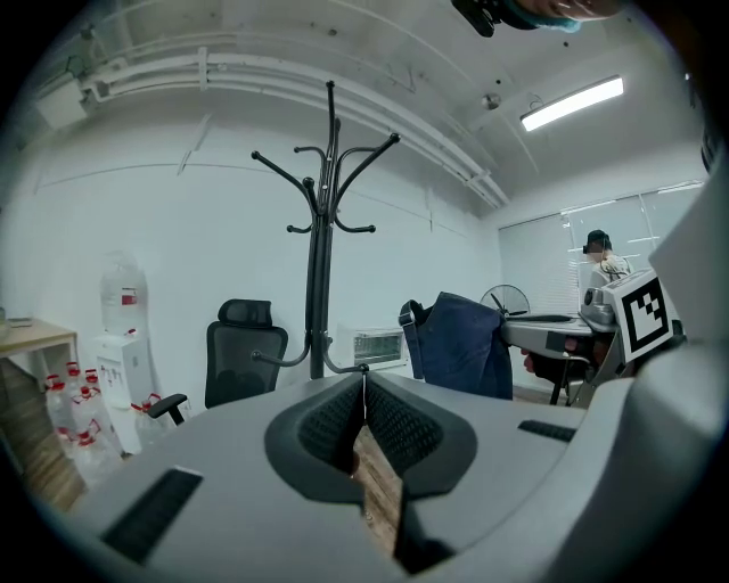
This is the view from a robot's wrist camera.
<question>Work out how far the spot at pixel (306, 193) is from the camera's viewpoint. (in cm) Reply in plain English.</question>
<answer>The distance between the lens and the spot at pixel (306, 193) is 30.6 cm.</answer>
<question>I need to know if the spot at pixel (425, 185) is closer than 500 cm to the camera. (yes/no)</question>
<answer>Yes</answer>
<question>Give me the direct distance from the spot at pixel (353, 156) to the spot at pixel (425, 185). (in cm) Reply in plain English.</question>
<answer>As the crow flies, the spot at pixel (353, 156) to the spot at pixel (425, 185) is 113.3 cm.</answer>
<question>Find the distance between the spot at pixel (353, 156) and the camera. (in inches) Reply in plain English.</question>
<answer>The spot at pixel (353, 156) has a depth from the camera of 65.5 in.</answer>
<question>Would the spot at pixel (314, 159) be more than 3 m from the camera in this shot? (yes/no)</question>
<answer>No</answer>
